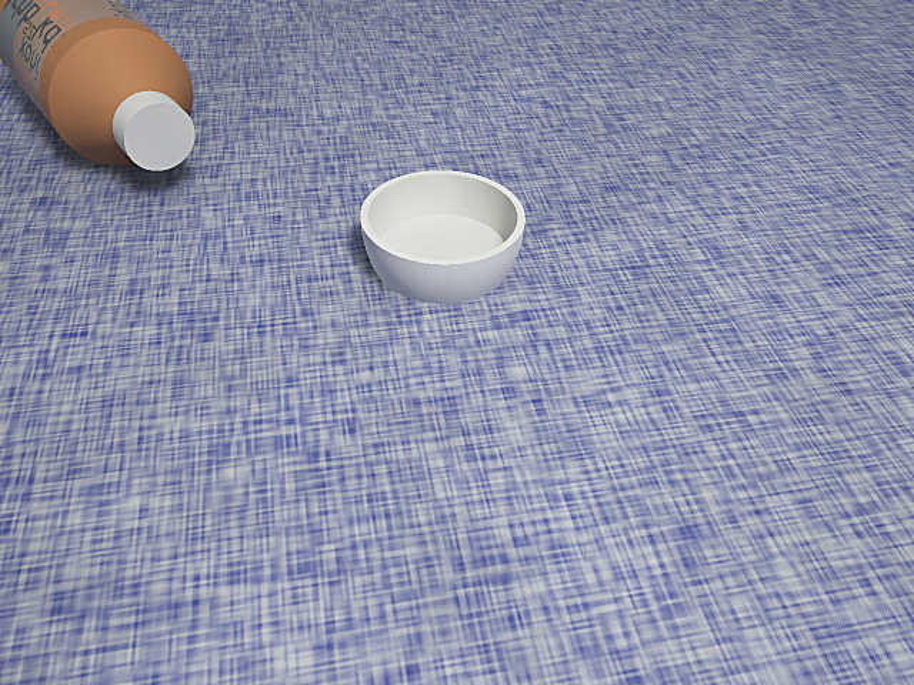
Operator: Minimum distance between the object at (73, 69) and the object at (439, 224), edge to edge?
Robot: ~0.085 m
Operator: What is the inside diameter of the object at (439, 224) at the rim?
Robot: ~0.059 m
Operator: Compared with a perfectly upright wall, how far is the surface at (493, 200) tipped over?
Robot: ~5°
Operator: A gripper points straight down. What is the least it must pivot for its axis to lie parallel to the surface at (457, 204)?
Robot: ~13°
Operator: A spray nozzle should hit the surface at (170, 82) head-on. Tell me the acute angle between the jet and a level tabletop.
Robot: ~25°
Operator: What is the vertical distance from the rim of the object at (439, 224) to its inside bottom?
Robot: ~0.018 m
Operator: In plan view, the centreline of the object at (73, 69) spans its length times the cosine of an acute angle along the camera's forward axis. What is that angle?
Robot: ~39°
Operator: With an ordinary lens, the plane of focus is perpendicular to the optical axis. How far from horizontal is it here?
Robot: ~47°
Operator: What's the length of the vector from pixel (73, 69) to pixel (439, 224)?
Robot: ~0.164 m
